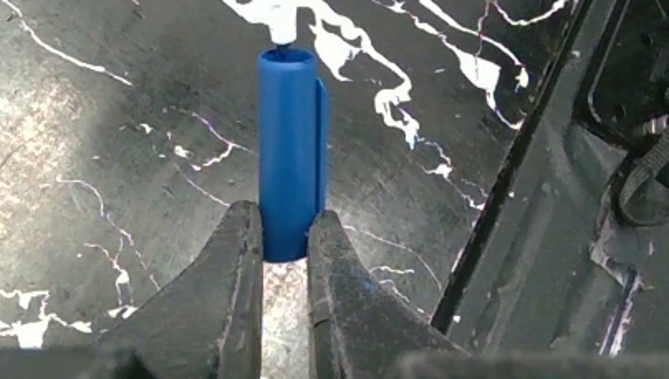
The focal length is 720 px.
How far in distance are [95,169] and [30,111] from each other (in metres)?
0.03

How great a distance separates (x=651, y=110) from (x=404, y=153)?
0.12 metres

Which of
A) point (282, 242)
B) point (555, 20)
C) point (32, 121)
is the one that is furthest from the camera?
point (555, 20)

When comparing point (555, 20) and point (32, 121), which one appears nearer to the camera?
point (32, 121)

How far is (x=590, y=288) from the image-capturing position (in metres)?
0.28

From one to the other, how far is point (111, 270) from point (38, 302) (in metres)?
0.02

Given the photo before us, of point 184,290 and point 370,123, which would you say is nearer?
point 184,290

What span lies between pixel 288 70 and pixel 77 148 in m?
0.12

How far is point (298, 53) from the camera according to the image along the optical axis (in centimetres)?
12.9

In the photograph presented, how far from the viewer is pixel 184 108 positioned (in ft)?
0.78

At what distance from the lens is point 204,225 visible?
0.23 m

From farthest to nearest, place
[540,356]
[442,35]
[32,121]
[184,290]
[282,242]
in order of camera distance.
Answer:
[442,35], [32,121], [282,242], [184,290], [540,356]

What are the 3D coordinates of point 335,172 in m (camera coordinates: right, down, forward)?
(0.000, -0.006, 0.252)

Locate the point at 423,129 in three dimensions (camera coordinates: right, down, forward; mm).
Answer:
(33, -23, 269)

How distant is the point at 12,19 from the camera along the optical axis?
0.22 meters

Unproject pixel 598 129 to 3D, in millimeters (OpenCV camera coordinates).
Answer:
(108, -25, 297)

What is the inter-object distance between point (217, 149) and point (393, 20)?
0.09 metres

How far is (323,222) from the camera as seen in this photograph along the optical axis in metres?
0.13

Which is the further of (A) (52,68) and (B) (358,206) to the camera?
(B) (358,206)

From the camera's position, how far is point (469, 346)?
0.26 meters

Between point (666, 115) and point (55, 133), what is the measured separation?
0.24 m

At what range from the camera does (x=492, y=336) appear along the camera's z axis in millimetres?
263

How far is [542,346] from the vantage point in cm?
26.9
